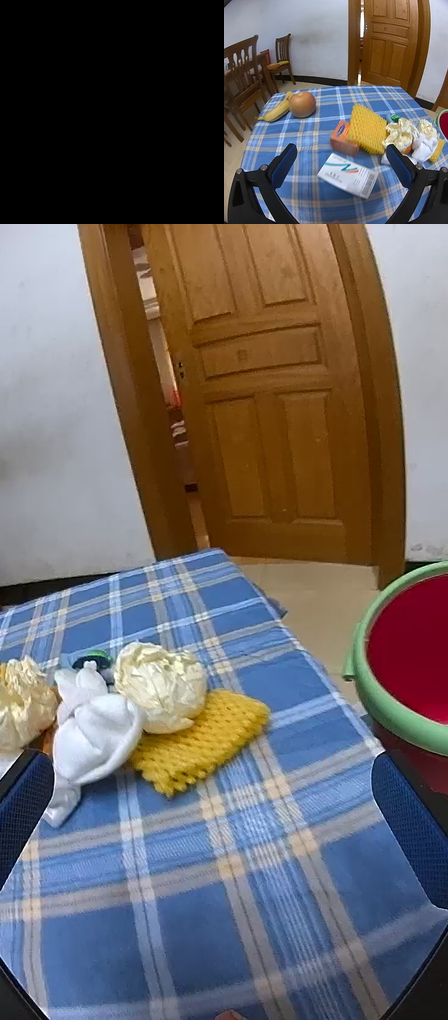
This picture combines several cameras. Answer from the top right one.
Prompt: Need to know the nearer one: the white medicine box at (348,175) or point (359,162).
Response: the white medicine box at (348,175)

Prompt: I'm wondering how far the white medicine box at (348,175) is from the blue plaid tablecloth at (312,138). I need it in millimetres.
Response: approximately 115 mm

Prompt: Does the gap between the lens and the blue plaid tablecloth at (312,138) exceed 100 mm? Write 1 for yes and 0 for no.
Response: 1

Prompt: I'd like the distance from the camera to the orange box at (342,140). I need it in millimetres.
Response: approximately 170 mm

